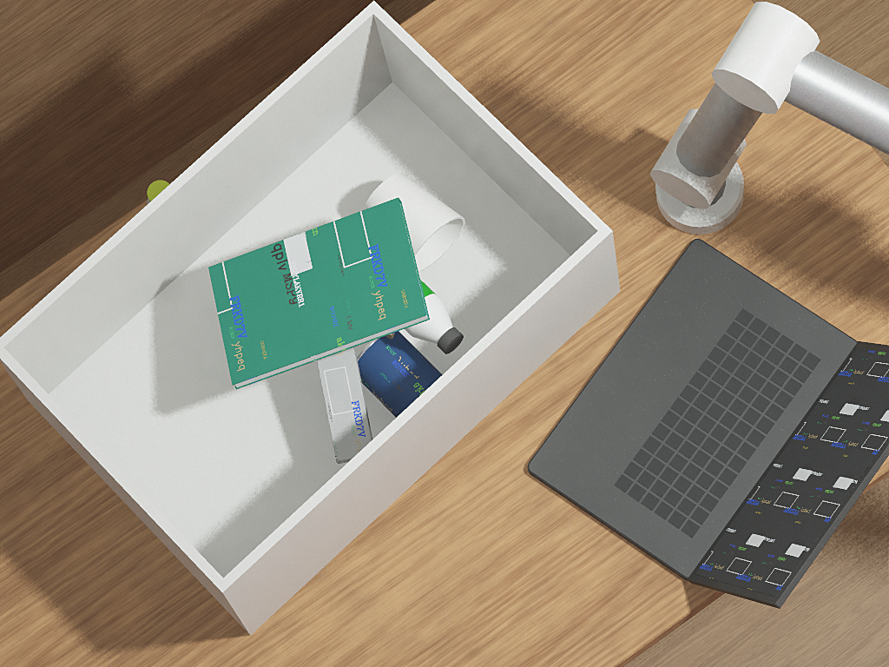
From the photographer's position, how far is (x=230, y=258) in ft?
13.724

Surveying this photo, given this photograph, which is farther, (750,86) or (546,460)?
(546,460)

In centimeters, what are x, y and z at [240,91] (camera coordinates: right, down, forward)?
(-29.7, -35.1, 503.5)

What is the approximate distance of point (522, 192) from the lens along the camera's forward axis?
161.41 inches

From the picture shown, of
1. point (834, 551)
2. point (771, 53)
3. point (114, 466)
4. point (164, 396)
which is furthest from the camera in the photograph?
point (834, 551)

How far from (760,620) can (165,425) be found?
105.1 cm

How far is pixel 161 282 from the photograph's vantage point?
13.640 feet

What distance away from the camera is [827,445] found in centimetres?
395.9

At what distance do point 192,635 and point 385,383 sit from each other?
0.371m

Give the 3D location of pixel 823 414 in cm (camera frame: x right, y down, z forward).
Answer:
(43.9, 9.4, 401.7)

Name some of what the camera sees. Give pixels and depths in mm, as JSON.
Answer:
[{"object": "cup", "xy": [421, 218], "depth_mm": 4085}, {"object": "book", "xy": [318, 293], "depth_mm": 4000}]

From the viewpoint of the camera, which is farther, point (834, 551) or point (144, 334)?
point (834, 551)

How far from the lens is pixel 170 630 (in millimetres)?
4055

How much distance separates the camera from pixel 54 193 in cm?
492.6

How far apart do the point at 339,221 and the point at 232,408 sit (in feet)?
0.890

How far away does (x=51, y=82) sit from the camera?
15.185 feet

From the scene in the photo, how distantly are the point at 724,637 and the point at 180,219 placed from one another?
115.0cm

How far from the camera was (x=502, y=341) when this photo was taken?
12.864 ft
